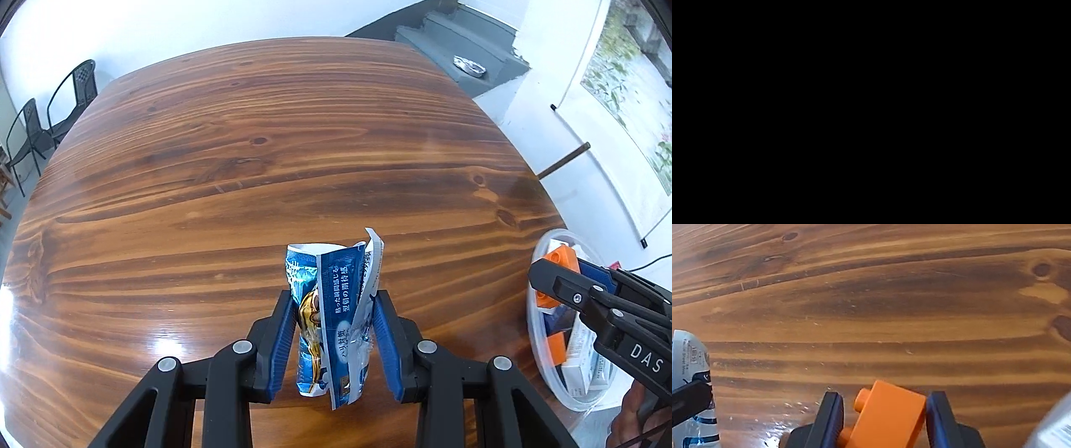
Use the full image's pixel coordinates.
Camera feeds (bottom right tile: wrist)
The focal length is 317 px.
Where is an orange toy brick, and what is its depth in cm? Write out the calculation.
Location: (887, 435)
Opposite edges: (857, 417), (915, 443)
Size in the image = √((915 - 857)² + (443 - 417)²) = 64 px
Actual size ≈ 2.2 cm
Depth = focal length · actual size / size in the image = 317 · 2.2 / 64 = 10.9 cm
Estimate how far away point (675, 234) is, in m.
0.53
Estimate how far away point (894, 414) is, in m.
0.10
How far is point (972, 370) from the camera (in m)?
0.22
